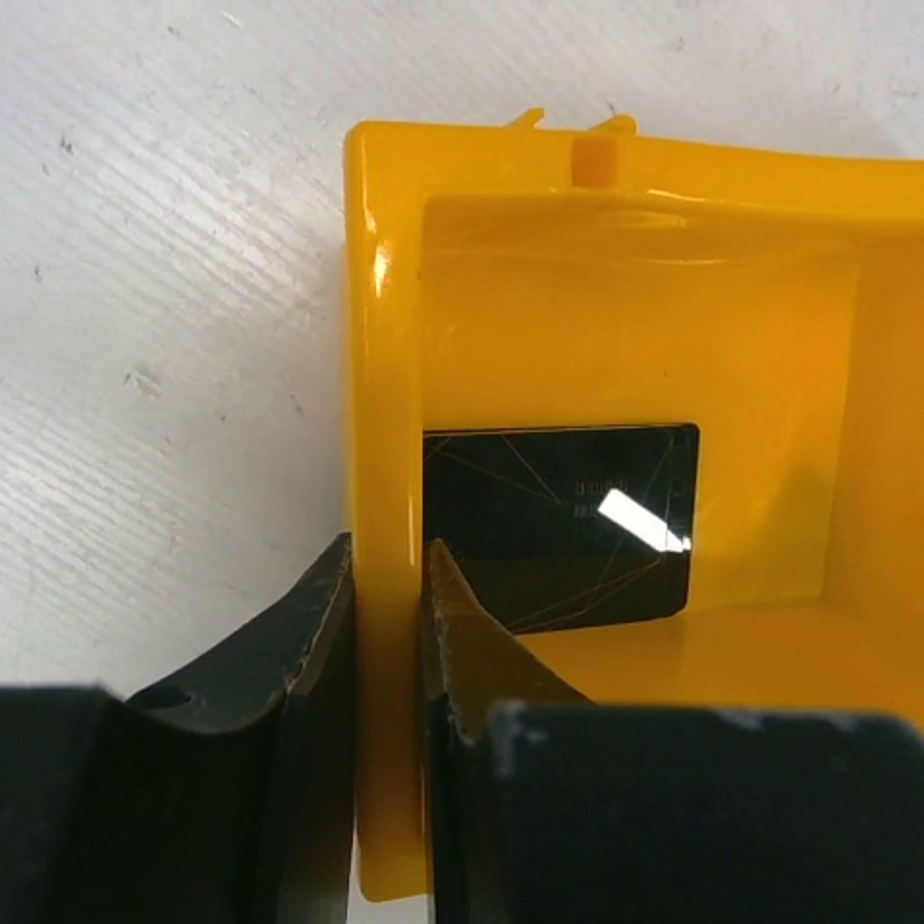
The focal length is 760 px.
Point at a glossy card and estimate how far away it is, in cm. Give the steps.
Location: (562, 525)
Endpoints: (560, 429), (565, 630)
Size in the image = sqrt((565 - 560)^2 + (630 - 429)^2) = 201 px
Physical size: about 5.3 cm
Distance = focal length * physical size / size in the image = 760 * 5.3 / 201 = 20.0 cm
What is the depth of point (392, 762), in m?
0.122
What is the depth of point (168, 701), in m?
0.072
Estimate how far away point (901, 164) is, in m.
0.129
